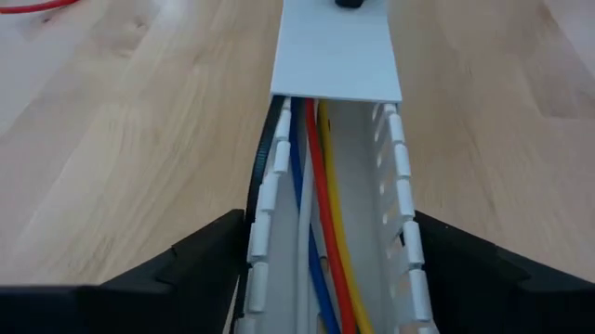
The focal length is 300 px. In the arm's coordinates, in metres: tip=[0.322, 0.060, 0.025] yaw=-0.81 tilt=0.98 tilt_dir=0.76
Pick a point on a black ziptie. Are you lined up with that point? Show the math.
Black ziptie: pixel (267, 135)
Going straight down, the gripper lands at: (324, 239)
Offset right in the image ≈ -0.022 m
Offset up in the image ≈ 0.025 m
Image right, in the arm's axes = (cos(yaw), sin(yaw)) = (cos(-0.81), sin(-0.81)) = (0.689, -0.724)
Image up, in the arm's axes = (-sin(yaw), cos(yaw)) = (0.724, 0.689)
Move = offset right · image right + offset up · image up = -0.022 · (0.689, -0.724) + 0.025 · (0.724, 0.689) = (0.003, 0.033) m
Target = tip + move = (0.322, 0.060) + (0.003, 0.033) = (0.325, 0.093) m
Distance to move = √(0.003² + 0.033²) = 0.033 m
Lined up (within 0.02 m)? 0.033 ≥ 0.02, so no
